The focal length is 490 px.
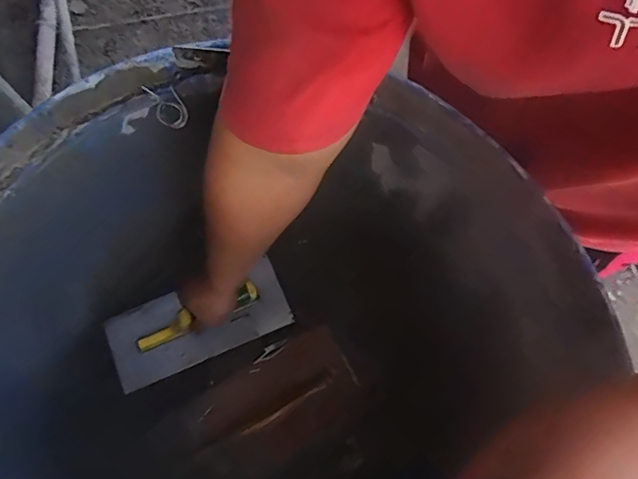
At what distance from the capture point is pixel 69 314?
68.2 cm

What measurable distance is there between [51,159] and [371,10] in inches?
12.15

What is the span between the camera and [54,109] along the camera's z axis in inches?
15.59

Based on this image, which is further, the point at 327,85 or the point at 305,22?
the point at 327,85

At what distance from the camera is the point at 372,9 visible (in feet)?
0.838

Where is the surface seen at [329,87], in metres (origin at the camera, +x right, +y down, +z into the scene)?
(0.006, -0.091, 0.294)

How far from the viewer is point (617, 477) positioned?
0.909 feet

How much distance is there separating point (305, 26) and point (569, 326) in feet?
0.946

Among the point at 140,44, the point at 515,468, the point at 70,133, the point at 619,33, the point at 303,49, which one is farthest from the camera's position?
the point at 140,44

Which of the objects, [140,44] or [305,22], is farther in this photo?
[140,44]

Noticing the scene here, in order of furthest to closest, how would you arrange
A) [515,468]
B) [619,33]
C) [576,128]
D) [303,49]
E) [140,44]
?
[140,44], [576,128], [515,468], [303,49], [619,33]

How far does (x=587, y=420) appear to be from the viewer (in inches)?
12.05

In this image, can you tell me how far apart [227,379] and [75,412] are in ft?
0.789

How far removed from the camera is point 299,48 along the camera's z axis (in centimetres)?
27.1

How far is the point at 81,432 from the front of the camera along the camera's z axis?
0.727 m

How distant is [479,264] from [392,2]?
457 mm

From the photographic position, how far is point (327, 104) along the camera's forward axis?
305 mm

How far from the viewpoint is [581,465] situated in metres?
0.286

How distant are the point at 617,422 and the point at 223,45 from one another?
1.321ft

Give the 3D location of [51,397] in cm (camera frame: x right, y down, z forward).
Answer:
(-39.1, 23.1, 69.1)

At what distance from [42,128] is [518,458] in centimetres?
43.0

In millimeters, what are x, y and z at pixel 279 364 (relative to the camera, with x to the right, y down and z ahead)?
(-61, 189, 736)

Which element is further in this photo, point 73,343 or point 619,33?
point 73,343
